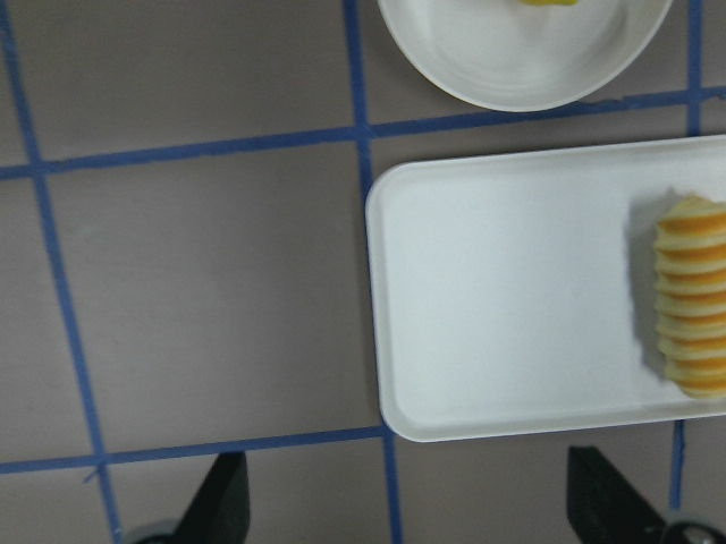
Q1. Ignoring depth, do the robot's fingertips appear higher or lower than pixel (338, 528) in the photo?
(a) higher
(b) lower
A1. (a)

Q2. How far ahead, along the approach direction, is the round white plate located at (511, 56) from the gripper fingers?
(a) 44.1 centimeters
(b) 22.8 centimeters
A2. (b)

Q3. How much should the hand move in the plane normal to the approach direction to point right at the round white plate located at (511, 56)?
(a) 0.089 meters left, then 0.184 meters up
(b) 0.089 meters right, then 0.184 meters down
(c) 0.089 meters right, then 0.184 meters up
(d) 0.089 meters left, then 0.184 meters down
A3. (c)

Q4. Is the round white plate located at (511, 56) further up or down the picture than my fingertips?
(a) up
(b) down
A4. (a)

